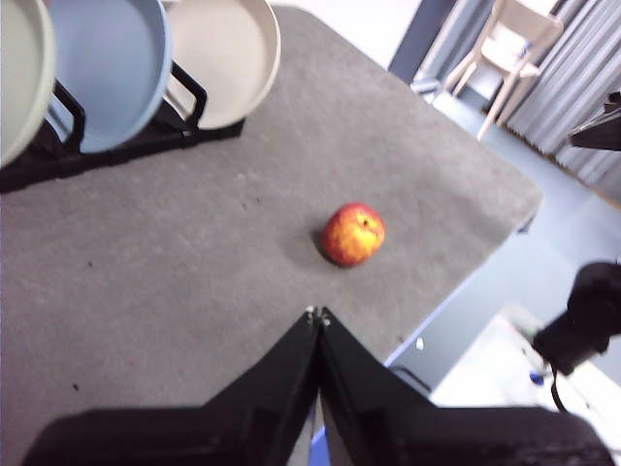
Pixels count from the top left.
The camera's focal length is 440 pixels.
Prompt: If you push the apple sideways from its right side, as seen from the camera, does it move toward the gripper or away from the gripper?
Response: Toward the gripper.

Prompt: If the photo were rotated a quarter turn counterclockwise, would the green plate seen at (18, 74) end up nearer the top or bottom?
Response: Bottom.

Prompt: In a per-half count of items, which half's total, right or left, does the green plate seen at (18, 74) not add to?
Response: Right.

